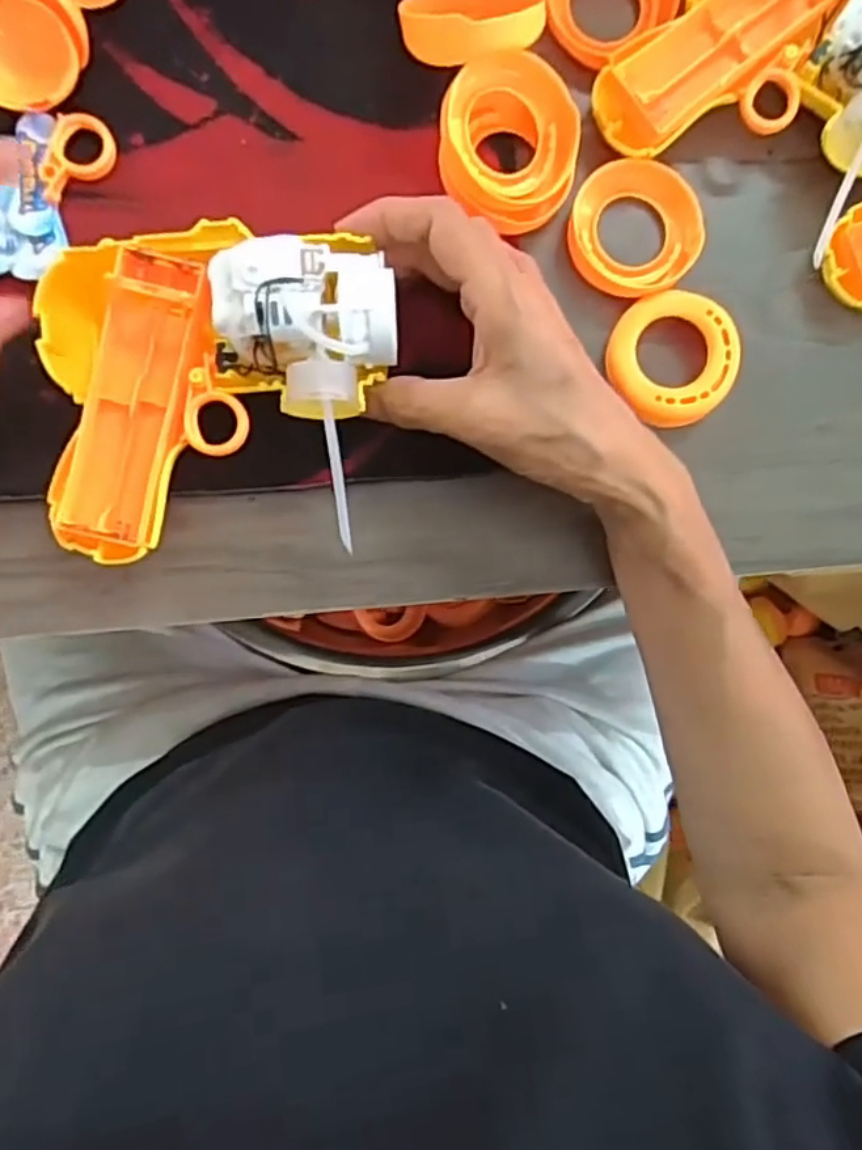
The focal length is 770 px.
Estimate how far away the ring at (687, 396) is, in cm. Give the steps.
Edges: (672, 288), (672, 429)
True span ≈ 6.3 cm
Span in the image = 429 − 288 = 141 px
Depth = focal length × true span / span in the image = 770 × 6.3 / 141 = 34.4 cm
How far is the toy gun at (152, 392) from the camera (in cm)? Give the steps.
Edges: (39, 358), (397, 360)
True span ≈ 13.8 cm
Span in the image = √((397 − 39)² + (360 − 358)²) = 358 px
Depth = focal length × true span / span in the image = 770 × 13.8 / 358 = 29.7 cm
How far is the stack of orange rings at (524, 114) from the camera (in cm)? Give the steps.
Edges: (509, 50), (509, 236)
True span ≈ 7.9 cm
Span in the image = 236 − 50 = 186 px
Depth = focal length × true span / span in the image = 770 × 7.9 / 186 = 32.7 cm
